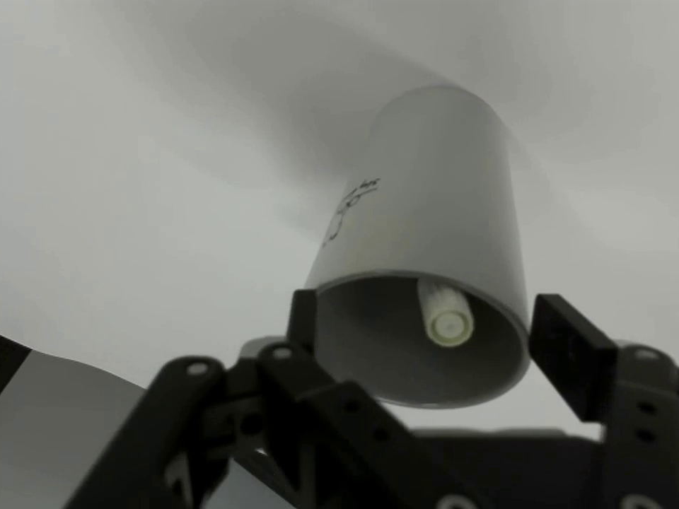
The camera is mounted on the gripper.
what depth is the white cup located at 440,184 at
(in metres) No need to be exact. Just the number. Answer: 0.18
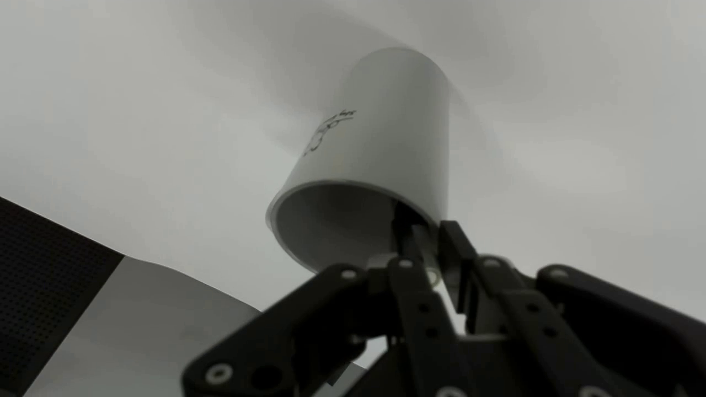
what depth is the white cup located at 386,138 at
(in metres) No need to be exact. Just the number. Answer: 0.17
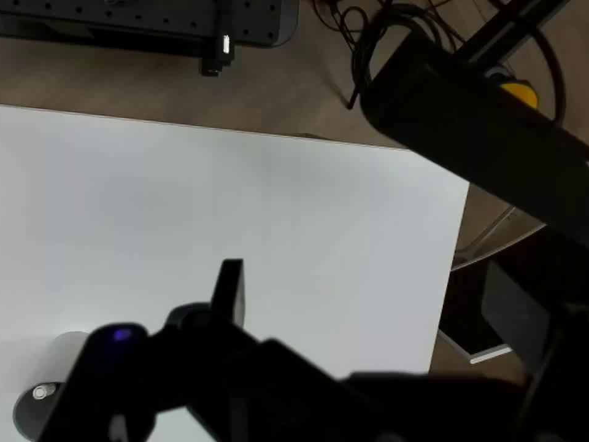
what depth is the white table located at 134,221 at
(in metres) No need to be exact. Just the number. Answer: 0.59
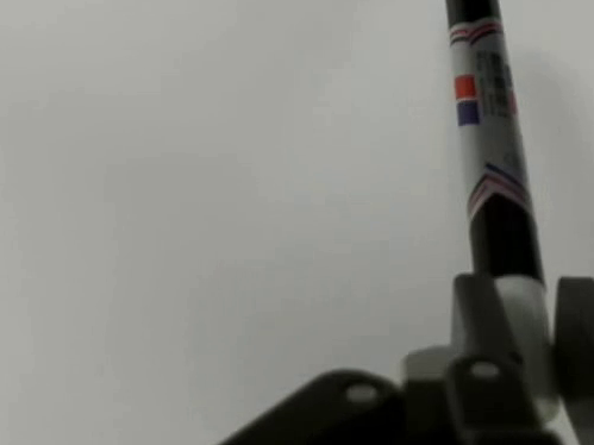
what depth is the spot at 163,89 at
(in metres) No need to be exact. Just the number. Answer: 0.31
